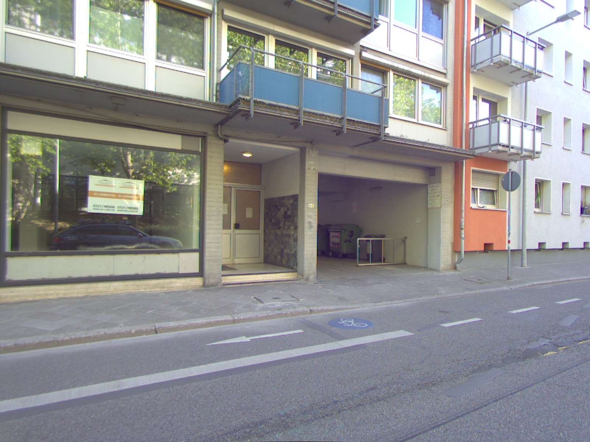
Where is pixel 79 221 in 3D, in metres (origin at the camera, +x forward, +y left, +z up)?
(19.17, 11.20, -0.05)

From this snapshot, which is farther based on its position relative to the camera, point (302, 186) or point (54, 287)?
point (302, 186)

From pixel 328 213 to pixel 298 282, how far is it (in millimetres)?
9503

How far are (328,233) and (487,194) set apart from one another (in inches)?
257

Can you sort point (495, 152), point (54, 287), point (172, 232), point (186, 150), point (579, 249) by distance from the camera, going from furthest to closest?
point (579, 249)
point (495, 152)
point (172, 232)
point (186, 150)
point (54, 287)

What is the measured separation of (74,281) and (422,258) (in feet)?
34.3

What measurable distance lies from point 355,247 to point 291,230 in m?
6.37

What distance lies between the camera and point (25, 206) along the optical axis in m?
10.9

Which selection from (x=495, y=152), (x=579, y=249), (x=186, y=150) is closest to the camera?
(x=186, y=150)

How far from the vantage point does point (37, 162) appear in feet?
36.1

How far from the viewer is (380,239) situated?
13019 mm

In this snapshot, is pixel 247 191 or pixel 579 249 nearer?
pixel 247 191

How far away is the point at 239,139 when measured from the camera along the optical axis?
29.0 feet

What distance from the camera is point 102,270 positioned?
7324mm

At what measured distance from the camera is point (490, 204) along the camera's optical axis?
1364cm

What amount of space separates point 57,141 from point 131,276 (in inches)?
118

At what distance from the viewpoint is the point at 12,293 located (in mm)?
6598

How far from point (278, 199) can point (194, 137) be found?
125 inches

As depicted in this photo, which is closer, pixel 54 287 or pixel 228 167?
pixel 54 287

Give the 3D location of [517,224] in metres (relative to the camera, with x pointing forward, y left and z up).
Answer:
(13.94, -8.67, -0.15)

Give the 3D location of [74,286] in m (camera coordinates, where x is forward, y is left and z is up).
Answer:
(7.05, 4.22, -1.21)

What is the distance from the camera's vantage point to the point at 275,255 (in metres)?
11.4

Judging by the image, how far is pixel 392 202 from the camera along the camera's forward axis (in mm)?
14116
